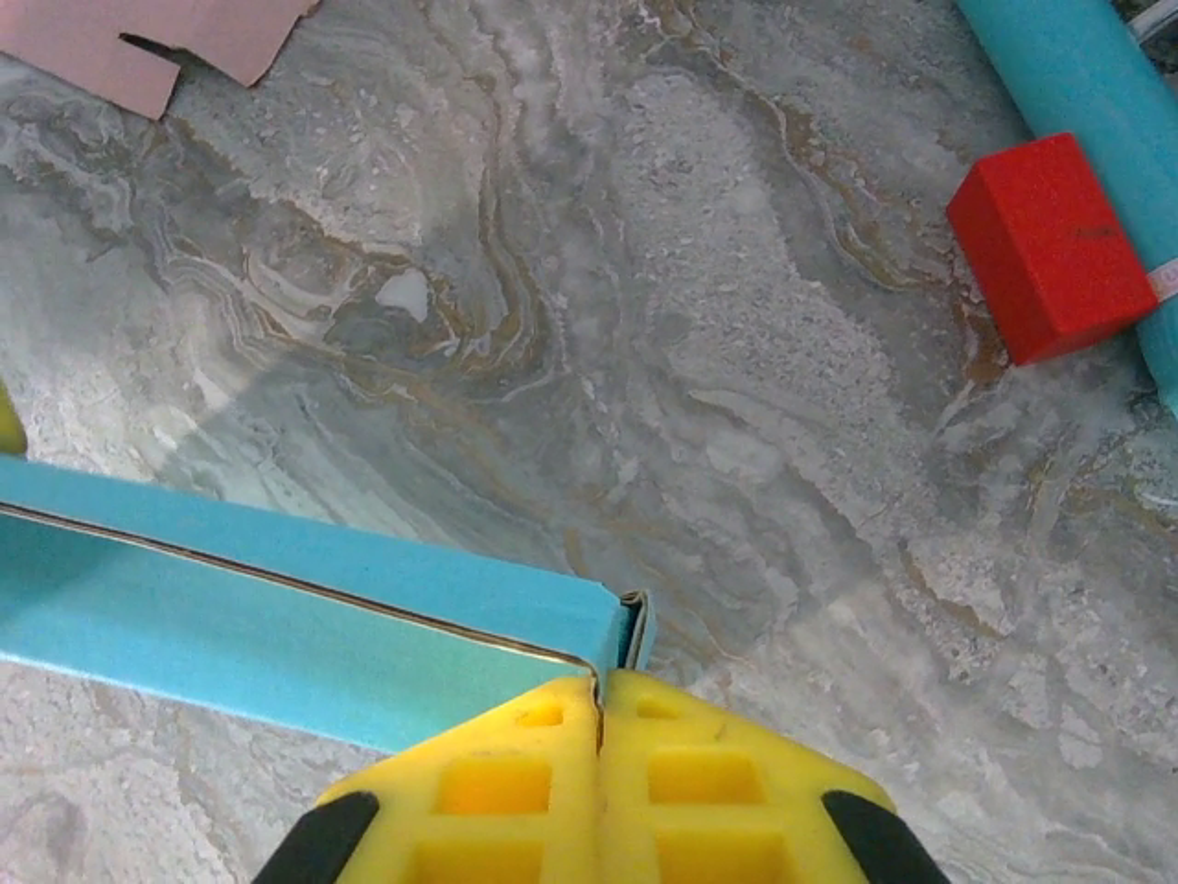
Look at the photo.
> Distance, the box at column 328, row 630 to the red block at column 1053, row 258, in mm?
215 mm
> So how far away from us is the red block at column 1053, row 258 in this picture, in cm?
20.5 cm
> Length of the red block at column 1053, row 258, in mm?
63 mm
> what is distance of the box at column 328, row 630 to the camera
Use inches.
3.9 in
